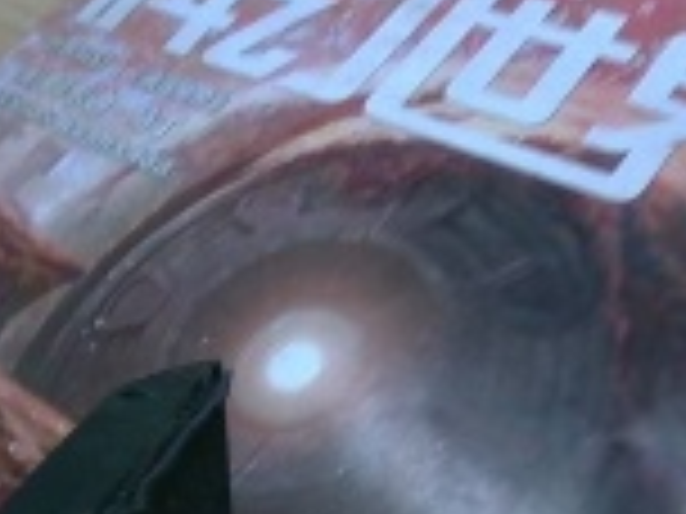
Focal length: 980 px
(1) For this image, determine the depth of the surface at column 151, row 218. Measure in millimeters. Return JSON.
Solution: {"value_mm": 189}
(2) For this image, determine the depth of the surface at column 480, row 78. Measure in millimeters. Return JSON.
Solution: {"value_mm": 181}
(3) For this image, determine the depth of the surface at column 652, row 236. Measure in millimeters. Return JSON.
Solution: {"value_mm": 148}
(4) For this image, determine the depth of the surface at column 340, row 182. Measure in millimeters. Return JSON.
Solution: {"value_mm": 177}
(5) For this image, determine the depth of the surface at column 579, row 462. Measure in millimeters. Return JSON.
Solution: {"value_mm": 130}
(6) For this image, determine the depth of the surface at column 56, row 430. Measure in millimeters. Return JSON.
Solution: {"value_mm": 167}
